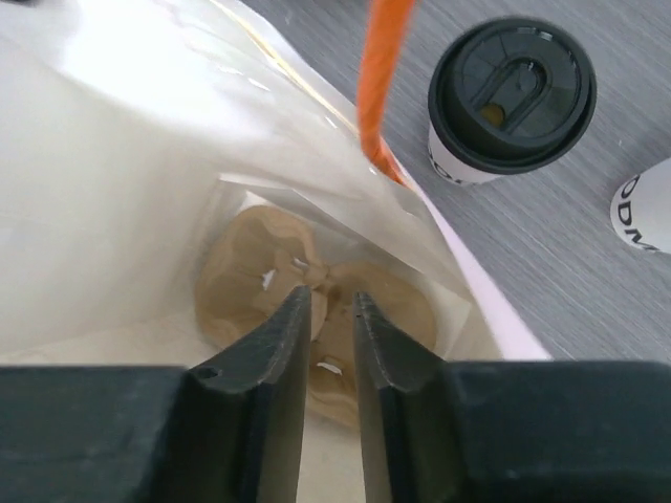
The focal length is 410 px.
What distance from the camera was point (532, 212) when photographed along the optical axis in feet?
1.083

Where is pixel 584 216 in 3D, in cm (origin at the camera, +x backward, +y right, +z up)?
(-32.7, 19.9, 2.8)

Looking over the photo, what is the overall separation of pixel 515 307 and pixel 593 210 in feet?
0.331

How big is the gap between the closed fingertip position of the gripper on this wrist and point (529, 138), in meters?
0.143

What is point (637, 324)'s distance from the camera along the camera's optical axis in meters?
0.320

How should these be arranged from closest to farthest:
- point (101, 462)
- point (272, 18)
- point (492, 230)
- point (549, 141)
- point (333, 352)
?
point (101, 462) < point (549, 141) < point (333, 352) < point (492, 230) < point (272, 18)

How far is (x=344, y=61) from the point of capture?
347 mm

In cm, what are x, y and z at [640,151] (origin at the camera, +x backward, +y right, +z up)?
(-32.6, 24.4, 8.0)

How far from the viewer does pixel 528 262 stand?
1.078ft

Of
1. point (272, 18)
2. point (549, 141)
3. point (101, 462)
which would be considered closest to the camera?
point (101, 462)

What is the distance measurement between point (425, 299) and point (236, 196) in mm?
174

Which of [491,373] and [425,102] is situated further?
[425,102]

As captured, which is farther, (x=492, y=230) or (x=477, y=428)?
(x=492, y=230)

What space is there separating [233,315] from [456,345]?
17.7 centimetres

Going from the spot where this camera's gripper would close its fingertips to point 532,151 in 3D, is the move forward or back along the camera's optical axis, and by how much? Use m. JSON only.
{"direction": "forward", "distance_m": 0.068}

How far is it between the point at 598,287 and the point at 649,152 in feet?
0.382

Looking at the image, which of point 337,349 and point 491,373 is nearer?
point 491,373

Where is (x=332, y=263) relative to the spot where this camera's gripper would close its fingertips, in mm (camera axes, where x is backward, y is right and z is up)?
(-194, -1, 8)

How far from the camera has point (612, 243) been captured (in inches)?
12.80

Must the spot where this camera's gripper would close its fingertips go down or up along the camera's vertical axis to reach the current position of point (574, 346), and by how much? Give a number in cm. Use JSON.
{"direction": "down", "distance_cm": 5.8}

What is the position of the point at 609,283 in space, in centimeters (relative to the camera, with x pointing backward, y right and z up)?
(-32.3, 21.7, -2.6)

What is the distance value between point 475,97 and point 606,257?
198mm

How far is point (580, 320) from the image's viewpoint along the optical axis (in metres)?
0.324

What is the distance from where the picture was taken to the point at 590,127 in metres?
0.330

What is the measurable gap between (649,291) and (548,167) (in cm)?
12.6

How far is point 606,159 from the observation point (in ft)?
1.076

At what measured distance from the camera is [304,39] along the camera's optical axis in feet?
1.149
